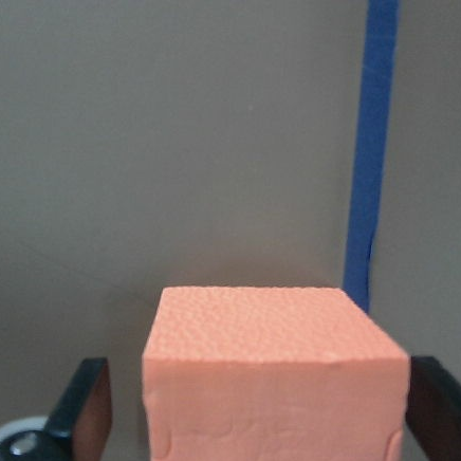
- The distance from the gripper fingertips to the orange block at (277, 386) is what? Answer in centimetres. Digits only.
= 5.0
